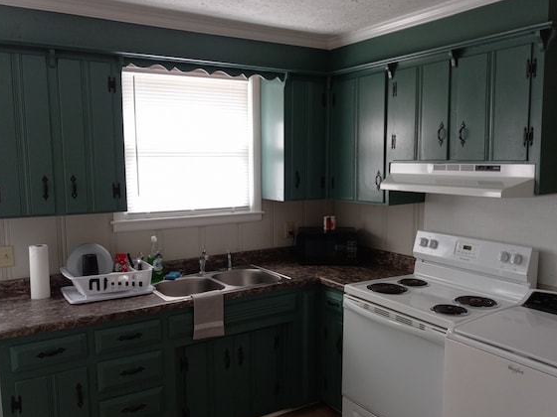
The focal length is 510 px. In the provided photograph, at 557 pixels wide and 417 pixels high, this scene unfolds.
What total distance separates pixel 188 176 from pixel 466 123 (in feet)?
5.75

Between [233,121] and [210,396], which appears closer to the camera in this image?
[210,396]

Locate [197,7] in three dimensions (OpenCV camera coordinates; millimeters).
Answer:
(-432, -1076, 2755)

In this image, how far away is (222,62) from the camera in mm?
3104

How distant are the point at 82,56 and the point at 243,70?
96 cm

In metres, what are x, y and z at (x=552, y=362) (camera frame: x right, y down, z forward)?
(0.98, 0.55, 1.77)

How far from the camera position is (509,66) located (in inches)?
92.8

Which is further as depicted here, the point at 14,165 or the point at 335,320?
the point at 335,320

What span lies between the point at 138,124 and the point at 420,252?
1.89 m

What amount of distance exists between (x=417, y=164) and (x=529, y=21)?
91 centimetres

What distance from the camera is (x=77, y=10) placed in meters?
2.64

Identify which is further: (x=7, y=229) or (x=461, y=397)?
(x=7, y=229)

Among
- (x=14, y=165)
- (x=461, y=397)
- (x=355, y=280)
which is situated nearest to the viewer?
(x=461, y=397)

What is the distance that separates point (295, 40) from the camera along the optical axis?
3381 millimetres

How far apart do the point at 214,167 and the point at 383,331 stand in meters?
1.60

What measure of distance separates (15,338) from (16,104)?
3.67 feet

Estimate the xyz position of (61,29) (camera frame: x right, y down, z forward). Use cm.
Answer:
(-109, -90, 261)

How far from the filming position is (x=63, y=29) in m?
2.62

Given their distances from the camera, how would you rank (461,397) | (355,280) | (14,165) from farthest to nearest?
(355,280) → (14,165) → (461,397)

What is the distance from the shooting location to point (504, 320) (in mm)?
2179

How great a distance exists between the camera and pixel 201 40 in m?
3.03

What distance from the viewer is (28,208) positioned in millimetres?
2590

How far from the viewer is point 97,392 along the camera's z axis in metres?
2.51
